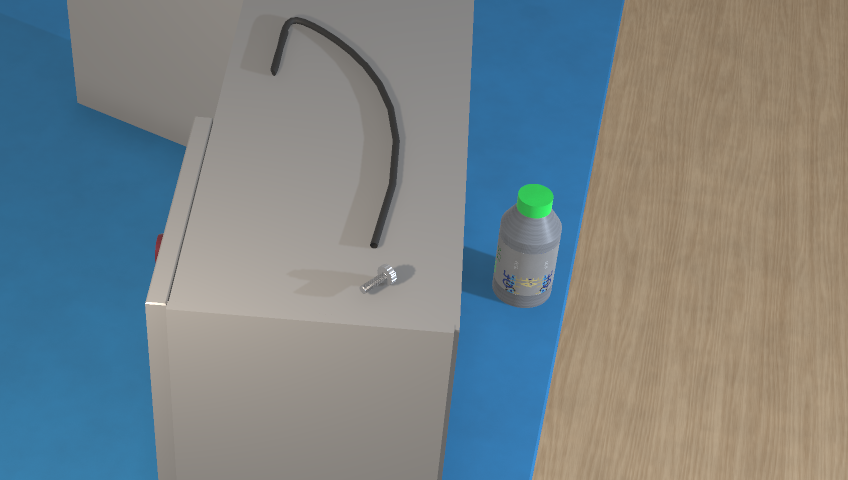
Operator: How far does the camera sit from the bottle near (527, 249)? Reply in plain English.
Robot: The bottle near (527, 249) has a depth from the camera of 1.30 metres.
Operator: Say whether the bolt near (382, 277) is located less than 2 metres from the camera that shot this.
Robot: yes
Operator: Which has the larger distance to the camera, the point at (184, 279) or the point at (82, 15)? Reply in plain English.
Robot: Measured from the camera, the farther of the point at (184, 279) and the point at (82, 15) is the point at (82, 15).
